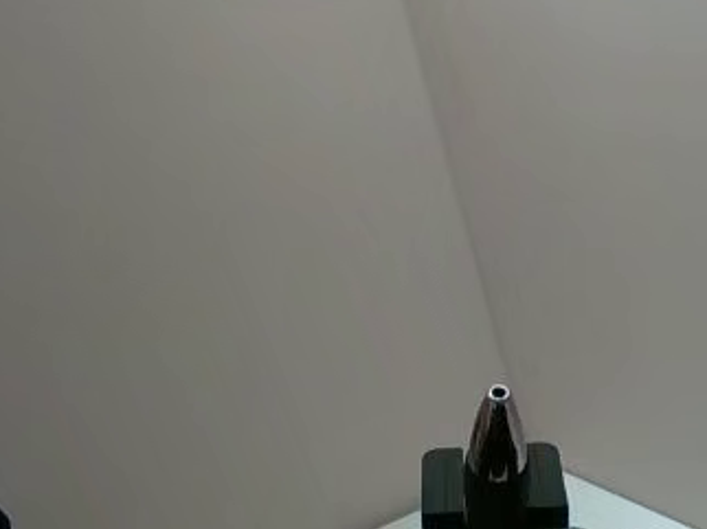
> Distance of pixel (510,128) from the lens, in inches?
31.7 inches
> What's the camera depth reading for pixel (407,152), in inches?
36.9 inches
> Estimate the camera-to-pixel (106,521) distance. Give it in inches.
35.0 inches
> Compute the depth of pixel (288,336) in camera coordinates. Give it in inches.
36.2 inches
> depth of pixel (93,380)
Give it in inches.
34.3 inches
